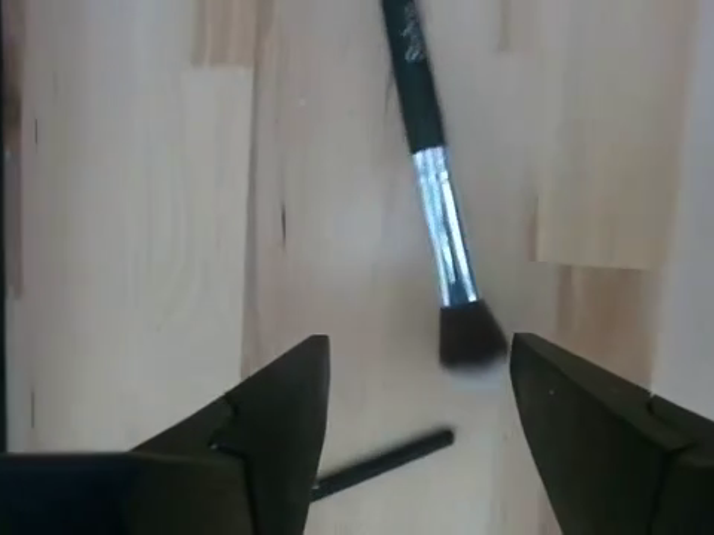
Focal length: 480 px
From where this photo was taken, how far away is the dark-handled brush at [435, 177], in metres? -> 0.143
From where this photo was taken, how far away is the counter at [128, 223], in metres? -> 0.167
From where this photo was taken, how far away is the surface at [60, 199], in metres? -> 0.171
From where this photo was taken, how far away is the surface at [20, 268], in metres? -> 0.177
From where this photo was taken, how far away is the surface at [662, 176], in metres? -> 0.132
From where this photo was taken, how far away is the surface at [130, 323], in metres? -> 0.170
